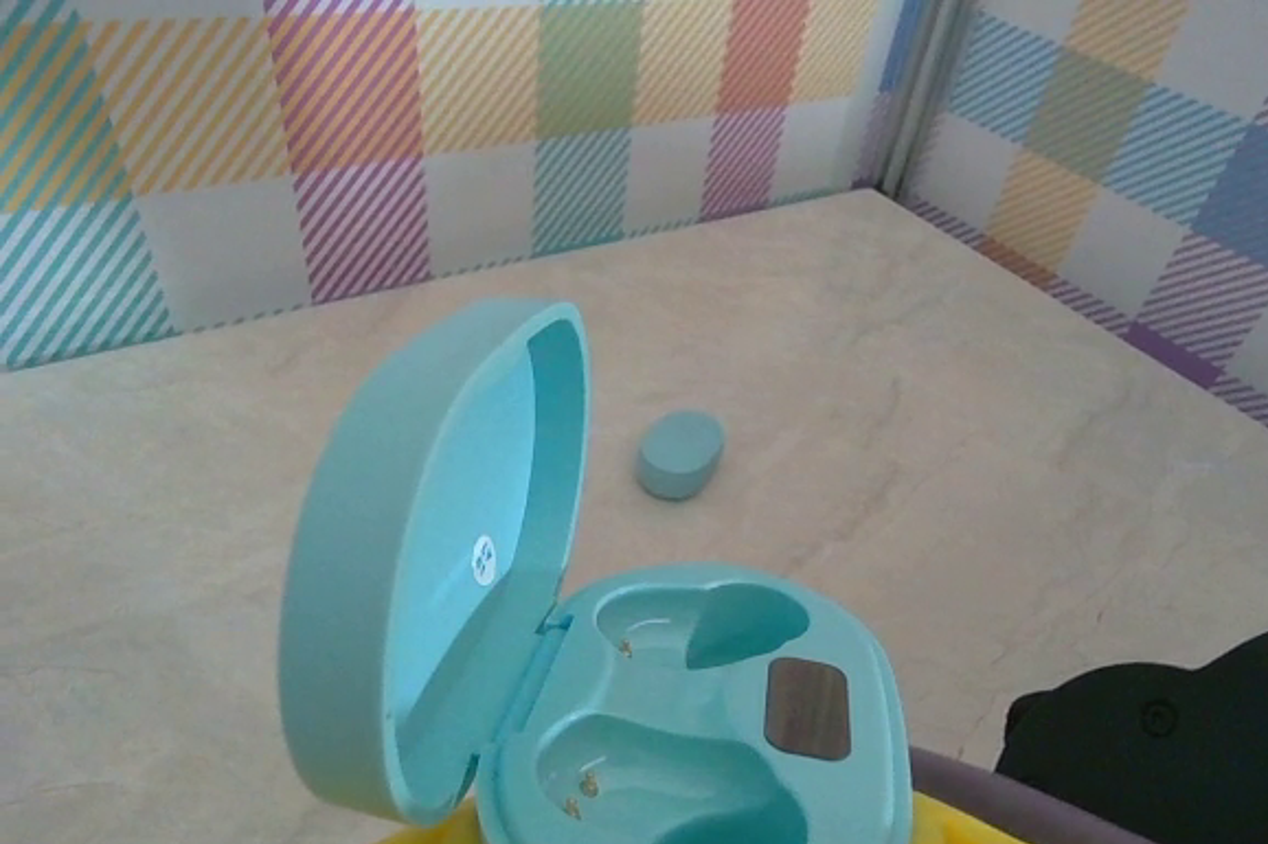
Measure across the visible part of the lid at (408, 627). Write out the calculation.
Physical span ≈ 4.7 cm
Endpoints: (360, 807), (498, 300)
Span in pixels = √((498 - 360)² + (807 - 300)²) = 525 px
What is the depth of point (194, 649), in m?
0.370
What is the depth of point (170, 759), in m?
0.334
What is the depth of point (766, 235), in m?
0.748
